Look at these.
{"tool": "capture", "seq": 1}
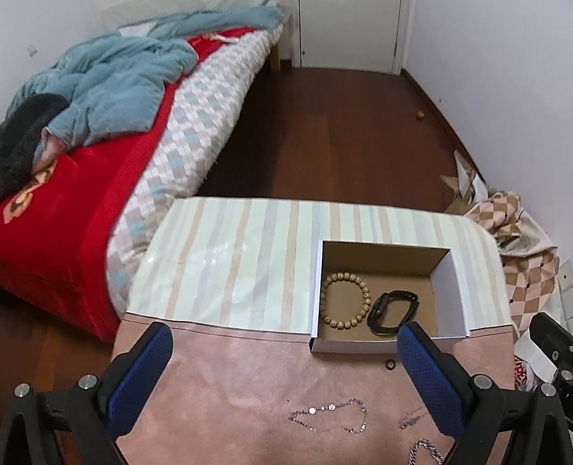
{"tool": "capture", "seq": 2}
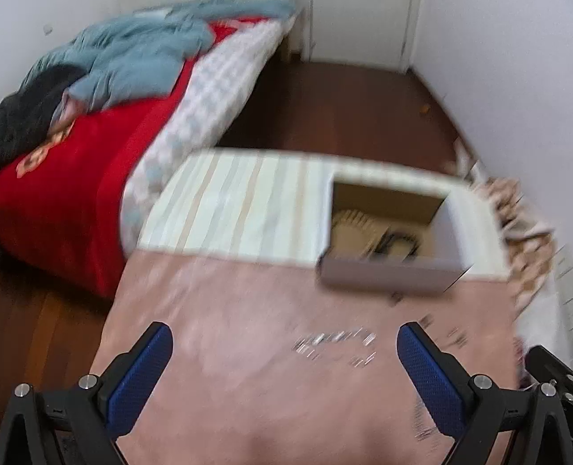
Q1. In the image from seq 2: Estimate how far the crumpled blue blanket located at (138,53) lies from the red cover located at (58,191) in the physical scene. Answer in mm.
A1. approximately 492 millimeters

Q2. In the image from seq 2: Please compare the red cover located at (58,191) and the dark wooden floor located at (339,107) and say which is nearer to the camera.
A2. the red cover

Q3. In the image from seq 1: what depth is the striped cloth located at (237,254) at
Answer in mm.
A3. approximately 399 millimeters

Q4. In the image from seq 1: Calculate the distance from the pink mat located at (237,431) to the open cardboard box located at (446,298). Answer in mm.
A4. approximately 309 millimeters

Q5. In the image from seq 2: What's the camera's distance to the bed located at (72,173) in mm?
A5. approximately 399 millimeters

